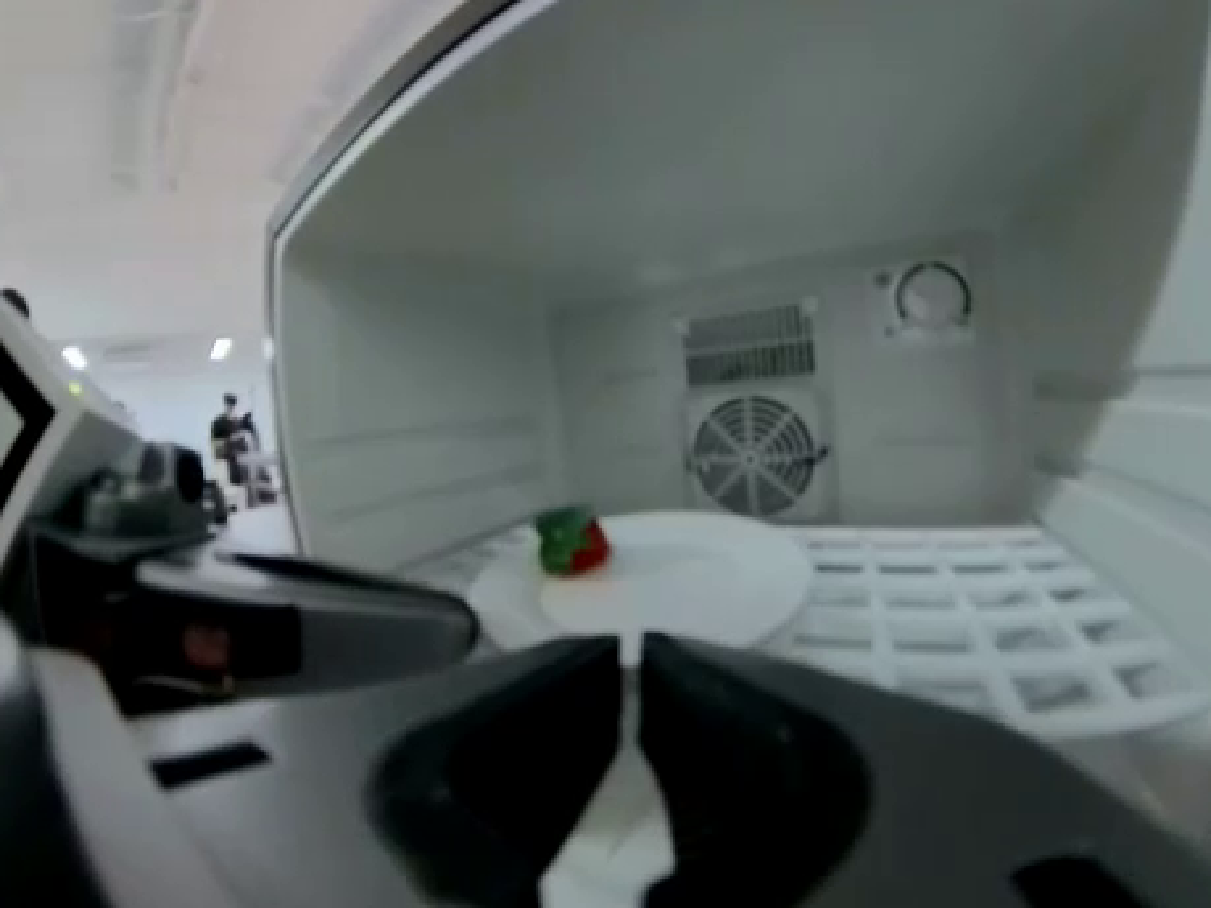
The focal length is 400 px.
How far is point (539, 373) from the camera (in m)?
0.33
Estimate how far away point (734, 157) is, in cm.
13.5
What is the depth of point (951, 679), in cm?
8.6
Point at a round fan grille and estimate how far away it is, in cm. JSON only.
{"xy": [755, 447], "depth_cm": 25.3}
